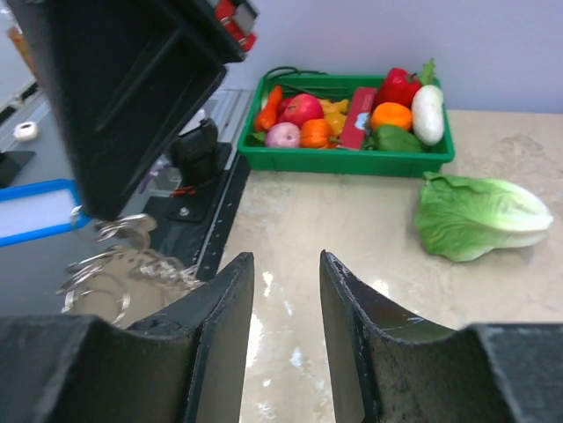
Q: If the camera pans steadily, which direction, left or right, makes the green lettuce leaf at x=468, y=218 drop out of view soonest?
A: left
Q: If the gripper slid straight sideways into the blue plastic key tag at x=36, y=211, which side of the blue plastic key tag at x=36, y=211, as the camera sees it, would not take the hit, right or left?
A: left
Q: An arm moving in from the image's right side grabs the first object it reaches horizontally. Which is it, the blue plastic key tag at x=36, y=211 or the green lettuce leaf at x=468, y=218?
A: the green lettuce leaf
